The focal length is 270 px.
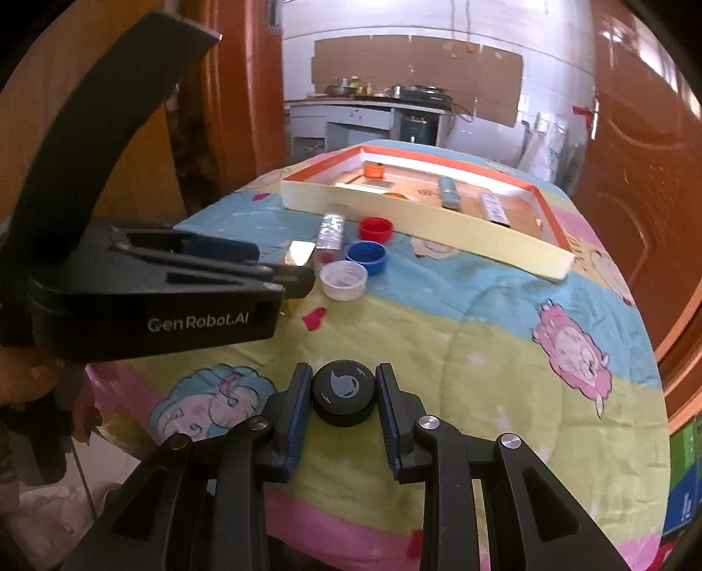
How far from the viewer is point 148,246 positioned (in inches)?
4.51

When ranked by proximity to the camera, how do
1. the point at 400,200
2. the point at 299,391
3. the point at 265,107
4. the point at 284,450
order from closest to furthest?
the point at 284,450, the point at 299,391, the point at 400,200, the point at 265,107

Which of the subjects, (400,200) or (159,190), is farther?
(159,190)

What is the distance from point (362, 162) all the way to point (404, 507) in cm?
46.4

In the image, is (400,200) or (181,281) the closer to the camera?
(181,281)

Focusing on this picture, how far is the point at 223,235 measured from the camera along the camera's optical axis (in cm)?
24.0

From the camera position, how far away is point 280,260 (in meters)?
0.211

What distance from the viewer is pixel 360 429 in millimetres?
113

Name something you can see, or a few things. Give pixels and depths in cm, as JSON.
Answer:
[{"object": "black cap", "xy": [343, 395], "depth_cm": 10.9}, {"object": "cartoon quilt", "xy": [461, 333], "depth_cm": 15.3}]

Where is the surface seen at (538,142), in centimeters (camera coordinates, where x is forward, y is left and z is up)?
(104.1, -108.5, 89.2)

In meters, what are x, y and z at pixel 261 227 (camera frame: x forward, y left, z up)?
(0.249, 0.083, 0.072)

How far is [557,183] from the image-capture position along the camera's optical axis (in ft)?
3.822

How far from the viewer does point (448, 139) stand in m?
1.730

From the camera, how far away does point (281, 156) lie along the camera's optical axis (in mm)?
395

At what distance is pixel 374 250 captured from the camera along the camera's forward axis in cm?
20.4

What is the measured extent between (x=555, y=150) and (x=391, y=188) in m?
1.416

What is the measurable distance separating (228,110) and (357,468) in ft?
1.333

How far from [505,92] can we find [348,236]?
2.208 m
